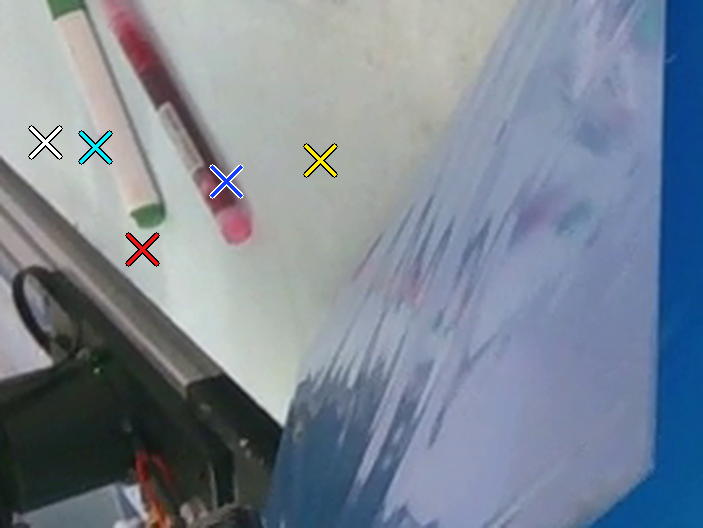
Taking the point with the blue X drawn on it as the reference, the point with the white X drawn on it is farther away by 18cm.
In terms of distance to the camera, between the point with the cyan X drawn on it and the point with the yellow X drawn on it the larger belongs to the point with the cyan X drawn on it.
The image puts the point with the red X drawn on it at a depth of 53cm.
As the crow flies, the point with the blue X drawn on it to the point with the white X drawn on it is 21cm.
